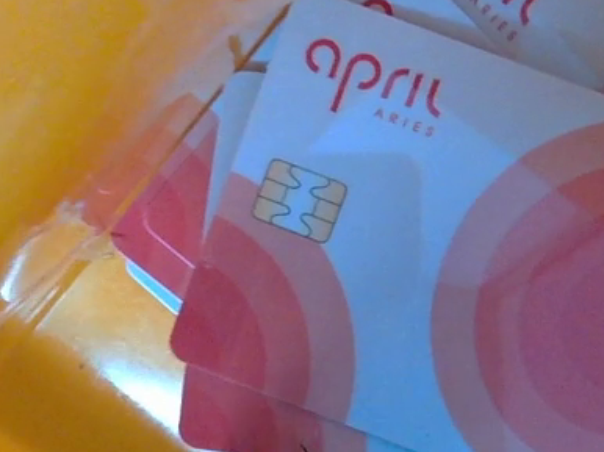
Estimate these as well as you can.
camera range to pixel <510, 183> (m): 0.091
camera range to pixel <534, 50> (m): 0.098
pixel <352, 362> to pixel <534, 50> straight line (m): 0.055
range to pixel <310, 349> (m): 0.089
